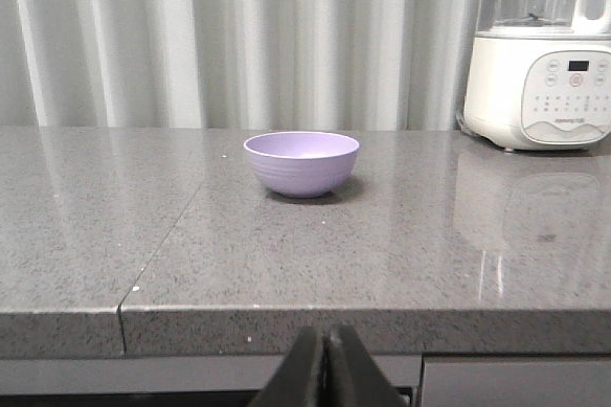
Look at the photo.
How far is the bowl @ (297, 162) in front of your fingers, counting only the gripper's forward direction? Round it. ~17 in
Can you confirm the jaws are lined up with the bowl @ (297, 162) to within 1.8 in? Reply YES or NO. NO
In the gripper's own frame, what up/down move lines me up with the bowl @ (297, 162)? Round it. 2 in down
